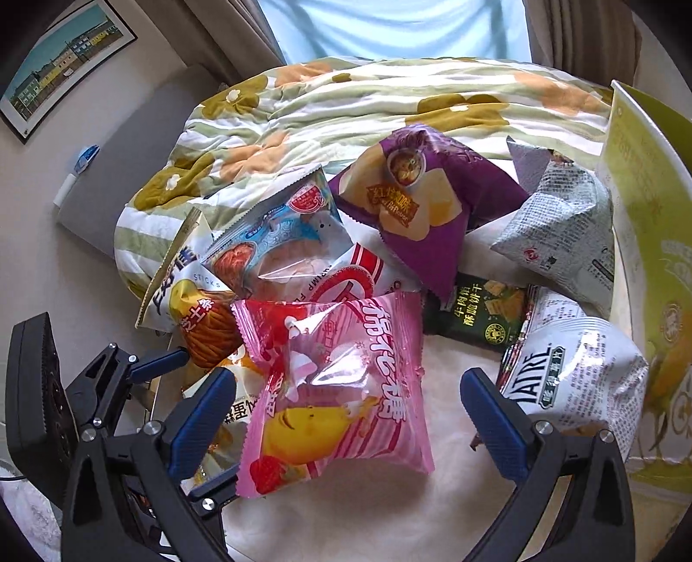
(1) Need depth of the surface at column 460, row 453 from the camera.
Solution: 0.127 m or so.
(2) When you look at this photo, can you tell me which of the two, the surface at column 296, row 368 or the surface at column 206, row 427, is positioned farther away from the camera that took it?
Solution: That would be the surface at column 296, row 368.
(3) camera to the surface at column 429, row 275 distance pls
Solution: Roughly 0.158 m.
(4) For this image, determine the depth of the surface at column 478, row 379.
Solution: That's 0.092 m.
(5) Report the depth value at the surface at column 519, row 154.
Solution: About 0.146 m from the camera.
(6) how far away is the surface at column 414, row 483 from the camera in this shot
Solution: I'd estimate 0.127 m.
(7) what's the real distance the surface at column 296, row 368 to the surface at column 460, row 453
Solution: I get 0.111 m.
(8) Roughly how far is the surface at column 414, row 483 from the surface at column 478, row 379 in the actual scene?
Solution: I'd say 0.089 m.
